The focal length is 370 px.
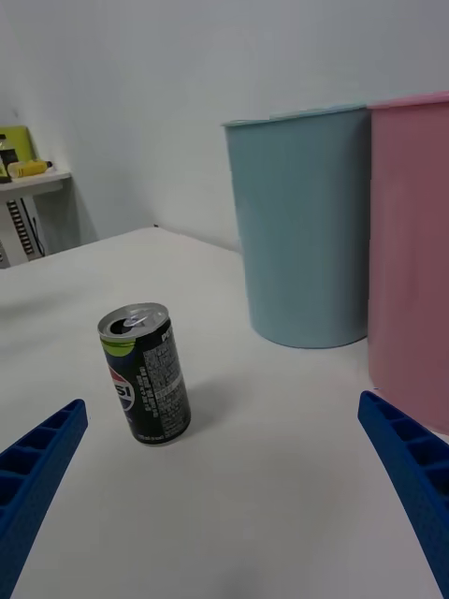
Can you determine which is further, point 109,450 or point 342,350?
point 342,350

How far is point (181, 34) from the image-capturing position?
2.013 feet

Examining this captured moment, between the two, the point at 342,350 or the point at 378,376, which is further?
the point at 342,350

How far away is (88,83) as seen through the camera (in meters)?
1.022

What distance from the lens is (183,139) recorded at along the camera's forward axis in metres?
0.721

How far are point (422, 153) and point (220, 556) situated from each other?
25.8cm

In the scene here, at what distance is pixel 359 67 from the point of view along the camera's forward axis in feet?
1.272

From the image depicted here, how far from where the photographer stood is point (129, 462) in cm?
28.1

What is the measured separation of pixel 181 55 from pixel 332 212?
19.85 inches

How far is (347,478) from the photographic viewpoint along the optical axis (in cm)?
24.5

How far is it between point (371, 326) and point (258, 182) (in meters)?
0.158

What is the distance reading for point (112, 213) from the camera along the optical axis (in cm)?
123.0

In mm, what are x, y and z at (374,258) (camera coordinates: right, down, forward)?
(116, -33, 276)

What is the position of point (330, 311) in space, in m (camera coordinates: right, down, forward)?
(0.107, 0.009, 0.359)

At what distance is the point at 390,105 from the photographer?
212 mm

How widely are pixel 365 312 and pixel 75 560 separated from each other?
31.5 cm

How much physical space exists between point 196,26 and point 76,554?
27.23 inches

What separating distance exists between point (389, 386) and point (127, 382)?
0.675ft

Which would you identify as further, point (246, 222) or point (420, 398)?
point (246, 222)

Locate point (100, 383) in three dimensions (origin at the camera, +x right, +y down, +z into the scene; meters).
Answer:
(-0.124, 0.083, 0.377)

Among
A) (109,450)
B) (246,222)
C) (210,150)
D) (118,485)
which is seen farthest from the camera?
(210,150)

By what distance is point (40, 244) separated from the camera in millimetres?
3057

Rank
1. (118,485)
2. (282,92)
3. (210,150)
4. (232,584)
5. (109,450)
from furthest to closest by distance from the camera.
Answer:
(210,150) → (282,92) → (109,450) → (118,485) → (232,584)
